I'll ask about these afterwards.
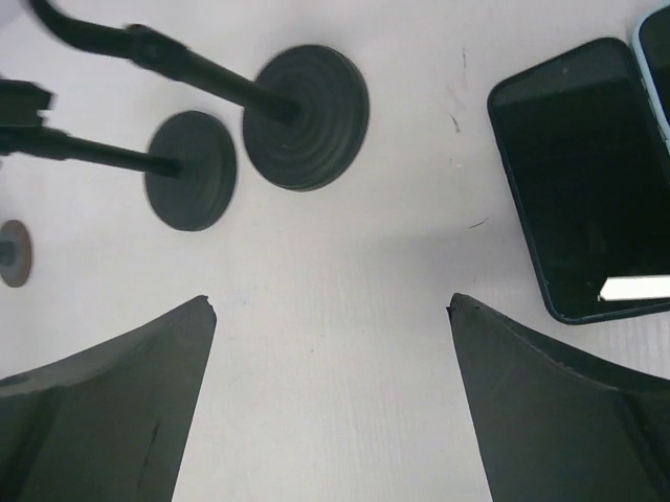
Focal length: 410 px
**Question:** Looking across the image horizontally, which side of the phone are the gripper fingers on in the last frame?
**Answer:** Left.

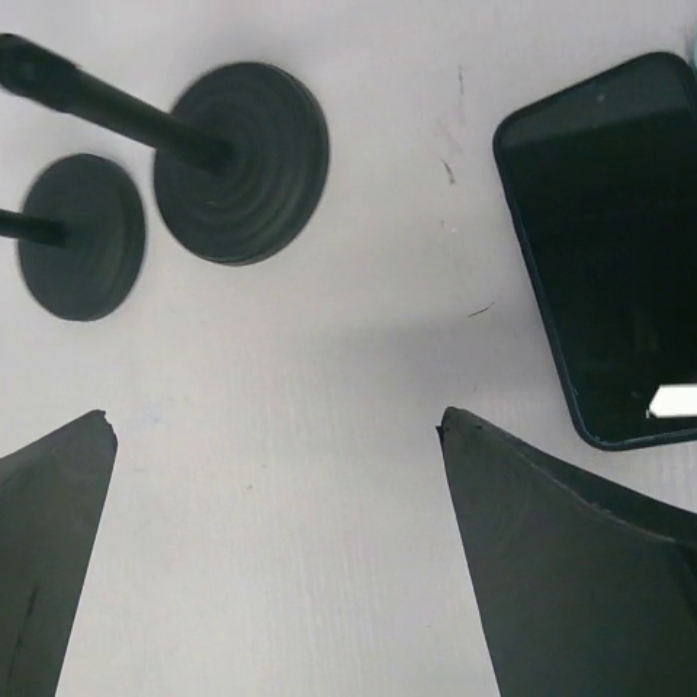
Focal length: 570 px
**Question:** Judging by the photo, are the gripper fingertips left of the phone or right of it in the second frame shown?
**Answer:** Left.

